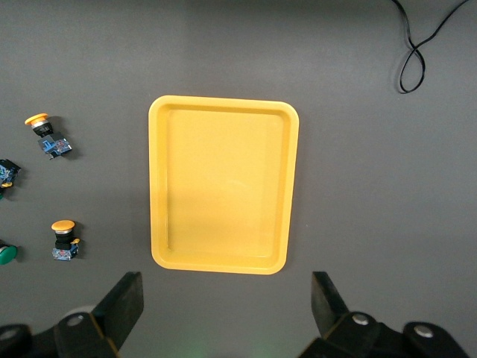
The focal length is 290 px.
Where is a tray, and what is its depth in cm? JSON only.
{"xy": [222, 153], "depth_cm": 54.7}
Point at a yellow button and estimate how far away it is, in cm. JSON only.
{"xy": [63, 225], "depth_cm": 57.1}
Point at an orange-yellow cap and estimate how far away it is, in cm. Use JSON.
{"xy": [40, 117], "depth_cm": 51.5}
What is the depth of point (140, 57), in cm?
51.2
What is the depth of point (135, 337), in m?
0.652
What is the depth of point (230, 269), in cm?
57.8
